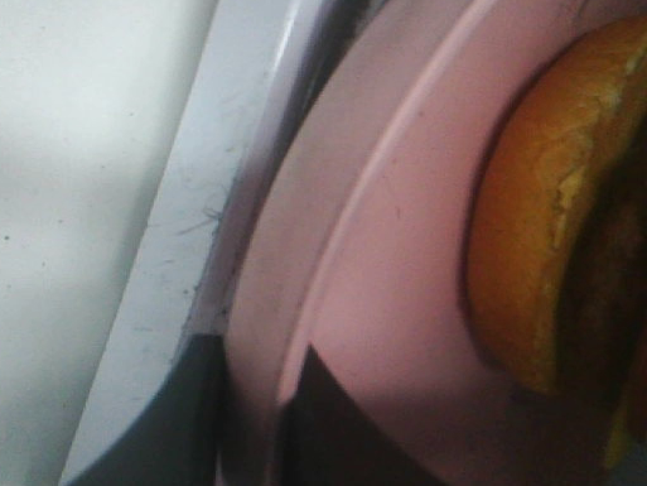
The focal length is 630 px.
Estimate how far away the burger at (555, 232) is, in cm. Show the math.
Actual span ≈ 6.8 cm
Opposite edges: (555, 61), (555, 394)
Span in pixels = 394 − 61 = 333 px
Depth = focal length × actual span ÷ span in pixels = 630 × 6.8 ÷ 333 = 12.9 cm
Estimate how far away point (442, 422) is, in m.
0.14
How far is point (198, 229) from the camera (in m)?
0.14
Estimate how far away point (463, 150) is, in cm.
11.7
